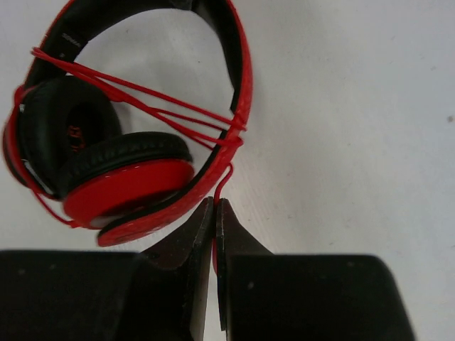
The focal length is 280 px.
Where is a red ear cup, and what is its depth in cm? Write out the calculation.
Location: (124, 174)
Endpoints: (64, 201), (186, 146)
Apparent size = √((186 - 64)² + (201 - 146)²) = 134 px
Physical size ≈ 7.6 cm
Depth = focal length × physical size / apparent size = 280 × 7.6 / 134 = 15.9 cm
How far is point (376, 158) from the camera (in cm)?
27.3
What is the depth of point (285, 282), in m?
0.033
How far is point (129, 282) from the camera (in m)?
0.032
